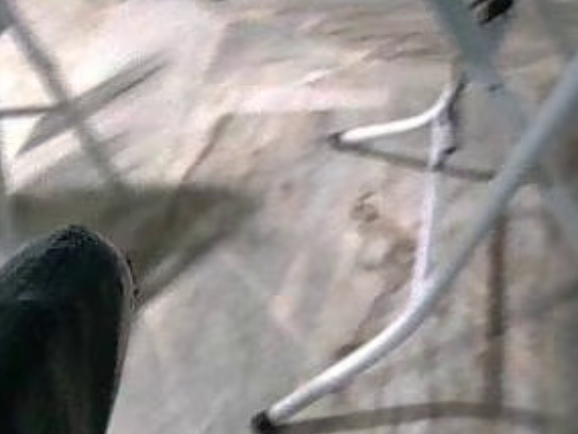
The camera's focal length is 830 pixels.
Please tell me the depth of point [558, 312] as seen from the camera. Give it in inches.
About 40.1 in.
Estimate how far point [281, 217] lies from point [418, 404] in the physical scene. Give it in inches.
About 15.6 in.
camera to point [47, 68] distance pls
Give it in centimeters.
About 118.5 cm.
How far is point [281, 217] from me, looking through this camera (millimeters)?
About 1250 mm.
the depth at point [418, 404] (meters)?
About 0.967 m.
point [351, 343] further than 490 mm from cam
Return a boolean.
True
